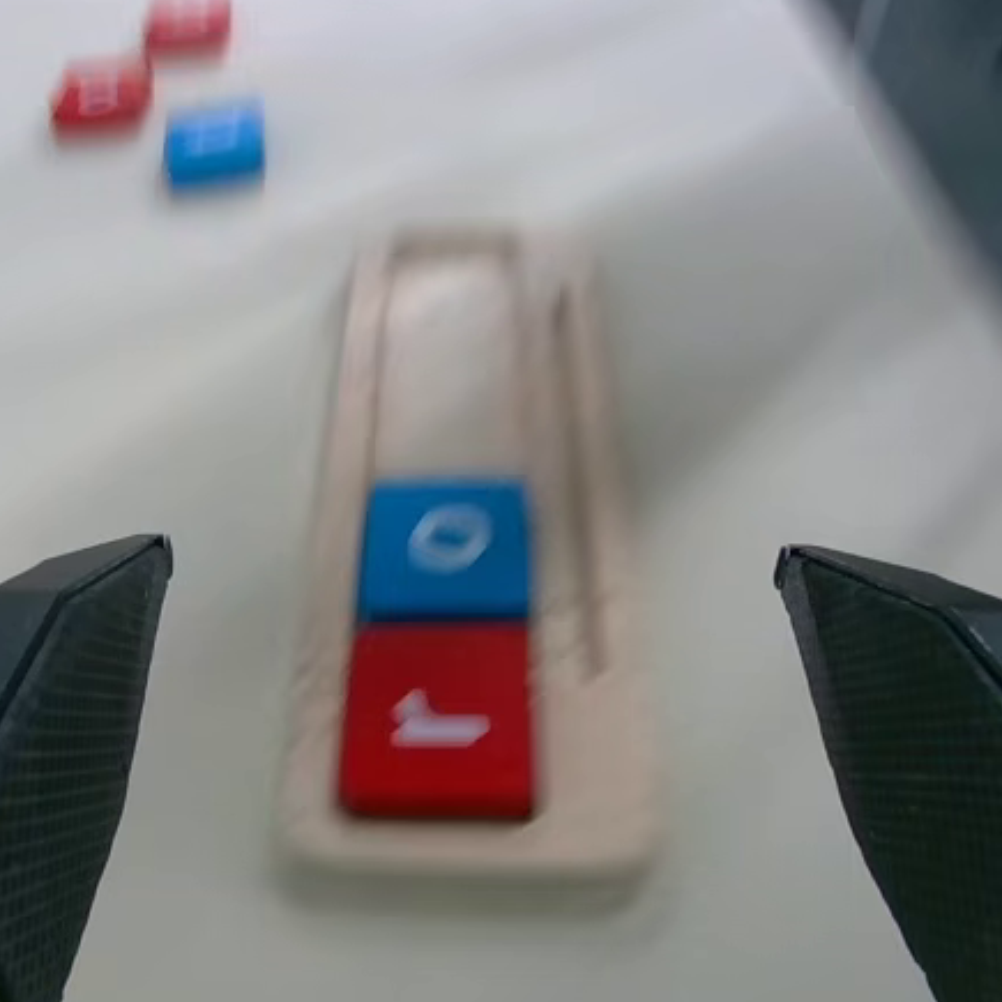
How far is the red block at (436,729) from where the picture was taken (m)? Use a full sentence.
The camera sees the red block at (436,729) at a depth of 0.141m.
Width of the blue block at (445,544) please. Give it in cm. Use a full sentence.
The blue block at (445,544) is roughly 2.9cm across.
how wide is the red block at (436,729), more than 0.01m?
yes
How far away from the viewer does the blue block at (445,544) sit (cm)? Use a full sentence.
The z-distance from the camera to the blue block at (445,544) is 16.1cm.
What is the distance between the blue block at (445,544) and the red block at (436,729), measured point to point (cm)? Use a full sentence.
Measured in 3D, the distance from the blue block at (445,544) to the red block at (436,729) is 3.5cm.
